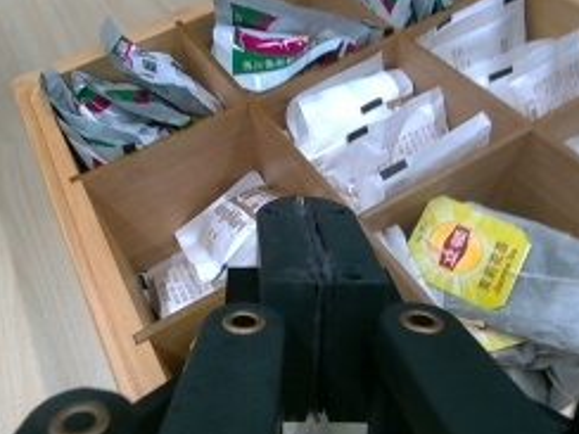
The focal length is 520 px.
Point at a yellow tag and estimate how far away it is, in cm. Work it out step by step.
Position in the image: (468, 245)
Opposite edges: (413, 230), (516, 274)
Size in pixels = sqrt((516 - 413)^2 + (274 - 230)^2) = 112 px
True size: about 3.2 cm
Distance = focal length * true size / size in pixels = 520 * 3.2 / 112 = 14.9 cm
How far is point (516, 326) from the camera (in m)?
0.147
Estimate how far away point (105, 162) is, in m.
0.192
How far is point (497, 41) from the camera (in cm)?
22.3
